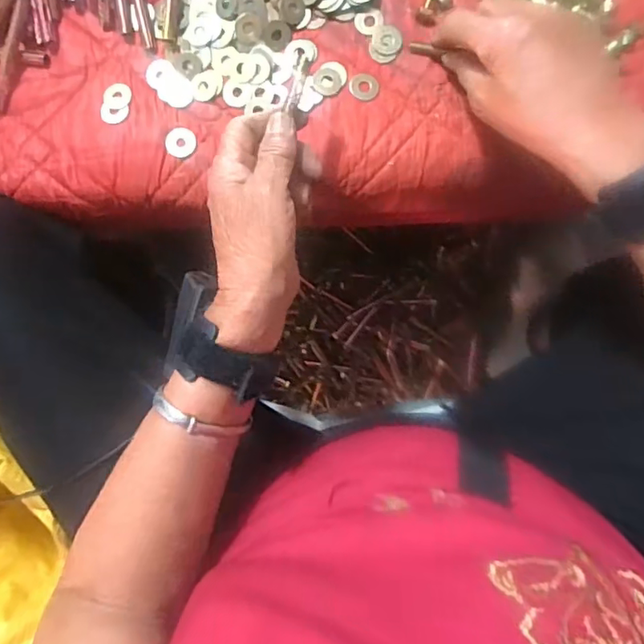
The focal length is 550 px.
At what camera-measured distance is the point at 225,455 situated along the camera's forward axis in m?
0.35

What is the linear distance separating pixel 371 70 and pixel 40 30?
0.27 m

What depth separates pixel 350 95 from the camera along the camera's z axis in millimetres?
392

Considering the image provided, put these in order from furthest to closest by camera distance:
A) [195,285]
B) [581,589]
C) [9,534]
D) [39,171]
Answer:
1. [9,534]
2. [39,171]
3. [195,285]
4. [581,589]

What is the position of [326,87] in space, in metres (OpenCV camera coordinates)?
(0.003, -0.178, 0.390)

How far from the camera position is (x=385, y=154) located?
0.40m

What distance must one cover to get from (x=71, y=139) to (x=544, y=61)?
1.088 feet

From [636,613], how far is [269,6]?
410 mm

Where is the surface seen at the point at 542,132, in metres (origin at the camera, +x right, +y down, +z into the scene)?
(0.125, -0.111, 0.315)

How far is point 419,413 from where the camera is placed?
54.0cm

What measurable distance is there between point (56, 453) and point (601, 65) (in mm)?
452

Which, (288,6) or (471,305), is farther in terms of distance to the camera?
(471,305)

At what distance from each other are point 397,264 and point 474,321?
0.444 ft

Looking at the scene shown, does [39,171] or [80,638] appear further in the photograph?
[39,171]

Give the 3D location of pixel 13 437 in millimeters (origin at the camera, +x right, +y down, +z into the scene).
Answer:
(-233, 83, 406)

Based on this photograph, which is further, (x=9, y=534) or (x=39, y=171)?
(x=9, y=534)

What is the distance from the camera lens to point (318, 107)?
0.39 meters

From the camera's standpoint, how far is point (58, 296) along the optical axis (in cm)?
41.4

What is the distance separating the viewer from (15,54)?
379mm

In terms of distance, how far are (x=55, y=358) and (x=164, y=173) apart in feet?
0.55

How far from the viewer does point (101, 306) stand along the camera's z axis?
433mm

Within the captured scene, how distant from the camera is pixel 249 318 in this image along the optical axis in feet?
1.02

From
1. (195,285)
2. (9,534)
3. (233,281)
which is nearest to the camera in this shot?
(233,281)
